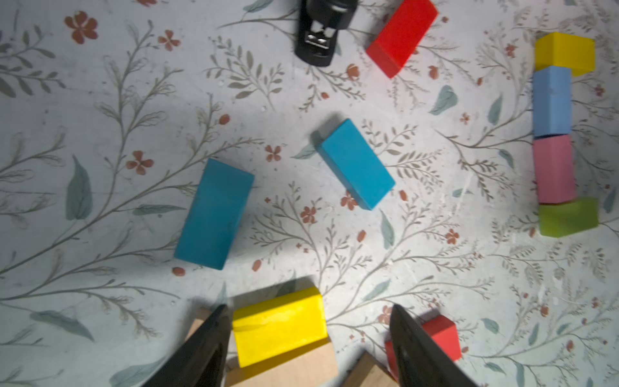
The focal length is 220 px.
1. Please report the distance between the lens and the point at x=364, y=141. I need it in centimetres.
~15.8 cm.
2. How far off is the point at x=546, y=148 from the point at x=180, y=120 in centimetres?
~32.4 cm.
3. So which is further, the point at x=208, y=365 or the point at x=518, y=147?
The point at x=518, y=147.
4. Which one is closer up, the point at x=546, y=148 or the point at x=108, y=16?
The point at x=108, y=16.
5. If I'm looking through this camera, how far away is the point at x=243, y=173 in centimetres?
~13.7 cm.
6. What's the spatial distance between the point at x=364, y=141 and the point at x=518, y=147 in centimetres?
~17.8 cm.
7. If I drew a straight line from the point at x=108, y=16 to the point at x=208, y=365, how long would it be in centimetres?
~18.7 cm.
